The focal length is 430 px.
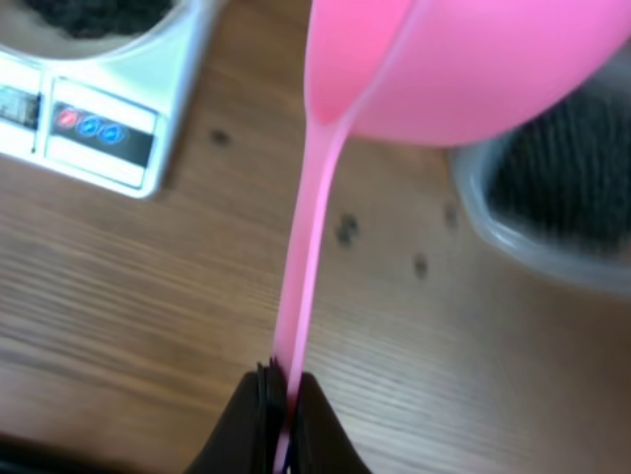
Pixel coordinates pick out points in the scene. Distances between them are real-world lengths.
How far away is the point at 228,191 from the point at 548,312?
0.931ft

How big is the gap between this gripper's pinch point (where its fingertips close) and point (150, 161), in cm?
22.4

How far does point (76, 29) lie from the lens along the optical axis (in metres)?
0.214

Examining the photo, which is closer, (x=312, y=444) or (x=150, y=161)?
(x=312, y=444)

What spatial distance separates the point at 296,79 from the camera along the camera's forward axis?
28.9 cm

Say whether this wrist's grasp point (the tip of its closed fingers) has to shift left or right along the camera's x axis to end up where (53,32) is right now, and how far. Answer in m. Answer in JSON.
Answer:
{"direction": "left", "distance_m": 0.130}

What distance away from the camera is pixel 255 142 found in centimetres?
29.9

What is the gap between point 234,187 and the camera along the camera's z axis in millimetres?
307

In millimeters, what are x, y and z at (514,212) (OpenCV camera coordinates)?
(131, -16, 291)

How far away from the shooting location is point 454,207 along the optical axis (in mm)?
332

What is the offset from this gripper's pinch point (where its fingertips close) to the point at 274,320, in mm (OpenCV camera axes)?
(-26, 33, 250)

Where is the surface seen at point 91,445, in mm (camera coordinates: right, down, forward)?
(-202, 188, 367)

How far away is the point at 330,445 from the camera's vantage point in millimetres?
62

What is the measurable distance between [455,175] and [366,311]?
12.6 centimetres

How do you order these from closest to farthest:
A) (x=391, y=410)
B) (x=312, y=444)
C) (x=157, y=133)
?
(x=312, y=444), (x=157, y=133), (x=391, y=410)

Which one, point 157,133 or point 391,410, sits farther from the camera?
point 391,410

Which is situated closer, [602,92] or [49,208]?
[602,92]

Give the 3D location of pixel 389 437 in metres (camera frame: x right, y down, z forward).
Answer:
(0.068, 0.184, 0.397)

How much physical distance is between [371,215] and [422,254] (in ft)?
0.176

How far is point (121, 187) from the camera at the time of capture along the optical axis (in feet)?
0.922

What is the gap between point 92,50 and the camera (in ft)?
0.707

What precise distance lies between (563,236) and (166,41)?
290 millimetres

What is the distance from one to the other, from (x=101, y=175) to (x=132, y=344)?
143 millimetres

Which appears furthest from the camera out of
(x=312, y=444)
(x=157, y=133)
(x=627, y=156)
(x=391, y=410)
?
(x=391, y=410)

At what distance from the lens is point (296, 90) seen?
11.47 inches

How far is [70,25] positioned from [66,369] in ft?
0.878

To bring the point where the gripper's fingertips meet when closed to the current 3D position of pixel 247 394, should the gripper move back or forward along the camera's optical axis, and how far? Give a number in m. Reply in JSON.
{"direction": "back", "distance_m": 0.018}
